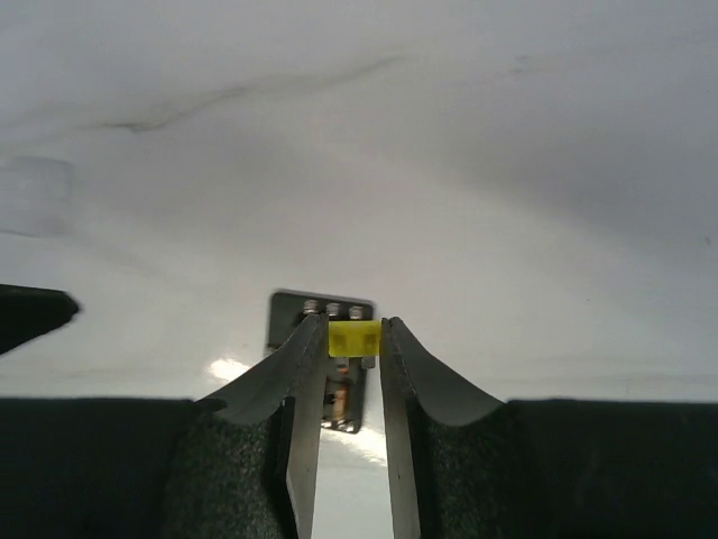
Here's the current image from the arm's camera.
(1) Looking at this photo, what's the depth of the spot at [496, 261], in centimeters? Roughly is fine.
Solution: Maybe 26 centimeters.
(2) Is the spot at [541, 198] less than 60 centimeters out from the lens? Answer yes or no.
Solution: yes
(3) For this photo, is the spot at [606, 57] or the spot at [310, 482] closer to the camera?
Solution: The spot at [310, 482], I think.
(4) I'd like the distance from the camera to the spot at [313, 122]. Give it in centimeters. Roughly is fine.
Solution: Depth: 29 centimeters.
